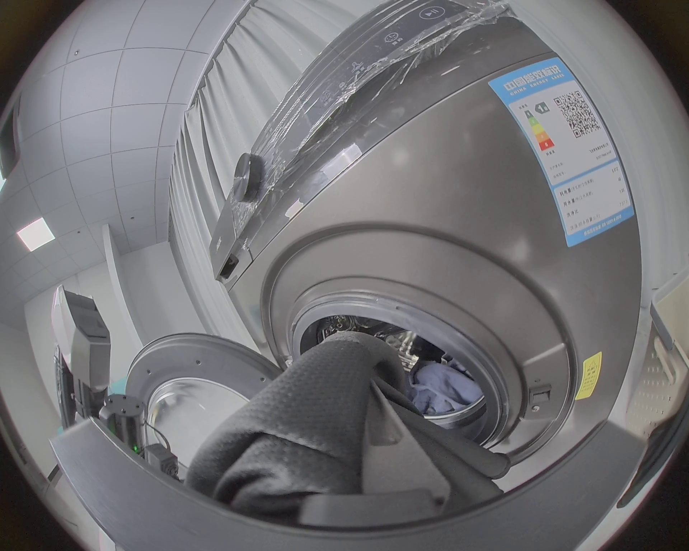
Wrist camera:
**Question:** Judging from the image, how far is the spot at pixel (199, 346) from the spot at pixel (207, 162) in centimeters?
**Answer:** 152.8 centimetres

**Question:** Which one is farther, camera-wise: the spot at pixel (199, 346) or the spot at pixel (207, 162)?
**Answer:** the spot at pixel (207, 162)

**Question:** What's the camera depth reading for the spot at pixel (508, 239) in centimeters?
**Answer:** 9.6 centimetres

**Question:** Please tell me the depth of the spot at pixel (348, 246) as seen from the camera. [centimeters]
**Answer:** 16.8 centimetres

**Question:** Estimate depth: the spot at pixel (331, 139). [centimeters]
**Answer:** 13.0 centimetres

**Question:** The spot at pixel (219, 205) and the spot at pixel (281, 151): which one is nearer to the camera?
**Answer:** the spot at pixel (281, 151)

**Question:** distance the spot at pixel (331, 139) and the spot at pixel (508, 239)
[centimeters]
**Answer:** 14.9 centimetres

